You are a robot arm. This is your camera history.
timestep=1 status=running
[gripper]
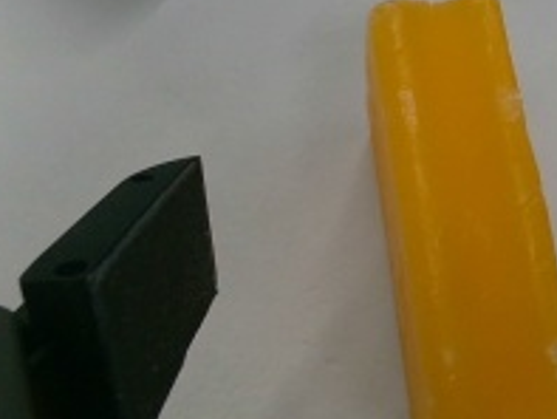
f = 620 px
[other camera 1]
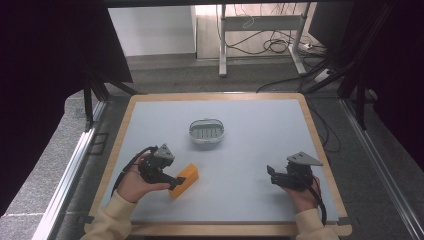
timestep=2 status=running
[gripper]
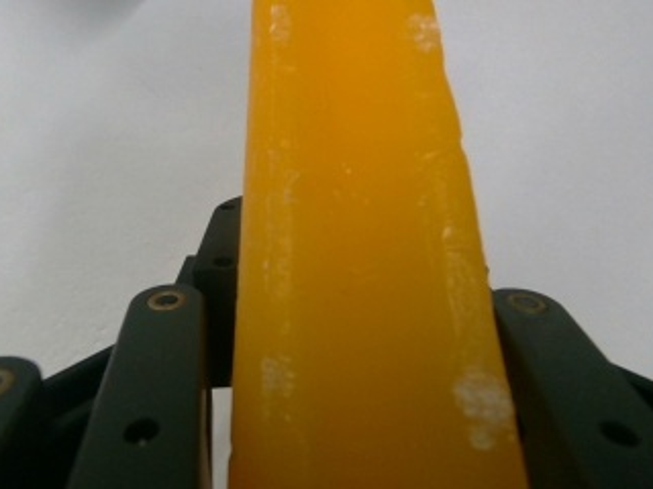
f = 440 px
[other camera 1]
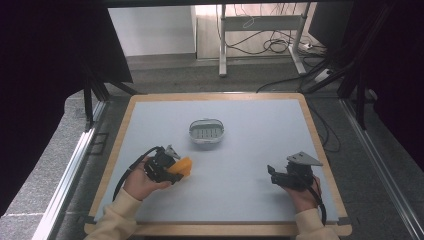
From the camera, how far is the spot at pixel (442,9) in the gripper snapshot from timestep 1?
Relative to the camera, the spot at pixel (442,9) in the gripper snapshot from timestep 1 sits at a depth of 13.1 cm.
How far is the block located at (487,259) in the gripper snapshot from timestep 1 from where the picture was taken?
The z-distance from the camera to the block located at (487,259) in the gripper snapshot from timestep 1 is 11.5 cm.
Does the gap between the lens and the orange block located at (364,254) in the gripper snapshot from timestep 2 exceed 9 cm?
No
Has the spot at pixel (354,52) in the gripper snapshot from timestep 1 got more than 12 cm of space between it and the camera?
Yes
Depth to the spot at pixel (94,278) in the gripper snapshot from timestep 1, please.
Seen from the camera, the spot at pixel (94,278) in the gripper snapshot from timestep 1 lies at a depth of 7.5 cm.
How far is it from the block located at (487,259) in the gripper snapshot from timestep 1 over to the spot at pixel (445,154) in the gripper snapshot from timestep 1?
Going straight from the block located at (487,259) in the gripper snapshot from timestep 1 to the spot at pixel (445,154) in the gripper snapshot from timestep 1 covers 2.3 cm.
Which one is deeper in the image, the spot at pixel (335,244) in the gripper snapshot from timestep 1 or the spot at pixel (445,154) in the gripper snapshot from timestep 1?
Given the spot at pixel (445,154) in the gripper snapshot from timestep 1 and the spot at pixel (335,244) in the gripper snapshot from timestep 1, the farther one from the lens is the spot at pixel (335,244) in the gripper snapshot from timestep 1.
